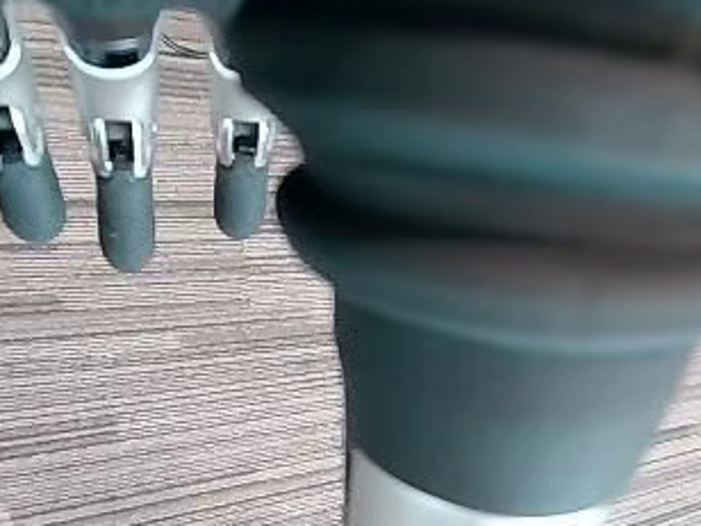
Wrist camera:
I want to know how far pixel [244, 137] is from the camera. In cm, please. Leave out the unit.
13.4
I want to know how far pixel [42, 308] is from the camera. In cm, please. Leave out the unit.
56.7
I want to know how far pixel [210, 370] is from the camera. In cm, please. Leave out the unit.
64.9
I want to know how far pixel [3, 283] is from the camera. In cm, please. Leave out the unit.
55.2
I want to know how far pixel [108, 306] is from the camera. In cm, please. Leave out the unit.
60.2
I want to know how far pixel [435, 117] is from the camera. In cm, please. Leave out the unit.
5.3
